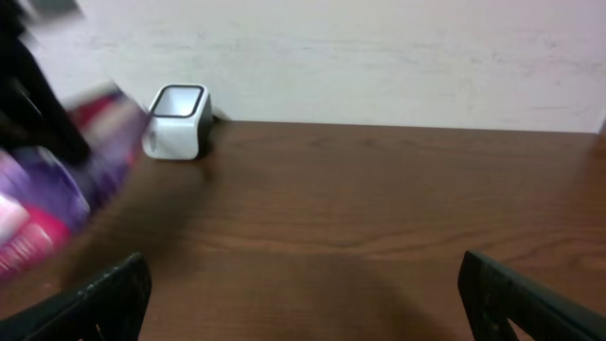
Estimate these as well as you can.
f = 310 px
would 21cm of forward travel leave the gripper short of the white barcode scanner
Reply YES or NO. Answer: YES
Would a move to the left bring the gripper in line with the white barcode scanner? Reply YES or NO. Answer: YES
